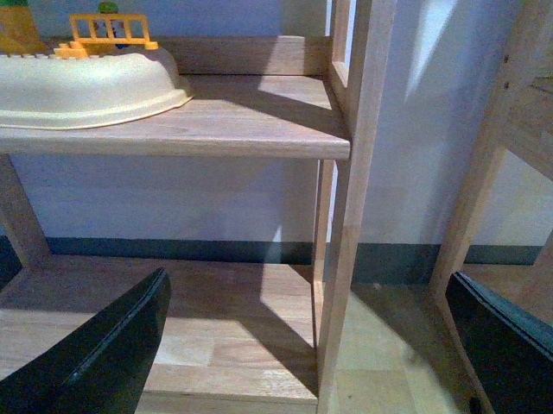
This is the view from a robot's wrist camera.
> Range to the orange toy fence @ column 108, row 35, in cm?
approx. 35.8 centimetres
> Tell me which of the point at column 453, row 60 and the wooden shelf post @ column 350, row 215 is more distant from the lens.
the point at column 453, row 60
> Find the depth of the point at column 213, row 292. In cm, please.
approx. 67.1 centimetres
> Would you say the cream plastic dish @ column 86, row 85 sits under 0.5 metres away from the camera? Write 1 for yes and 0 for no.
1
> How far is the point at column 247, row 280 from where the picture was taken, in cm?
approx. 70.2 centimetres
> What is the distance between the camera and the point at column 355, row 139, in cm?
approx. 28.8 centimetres
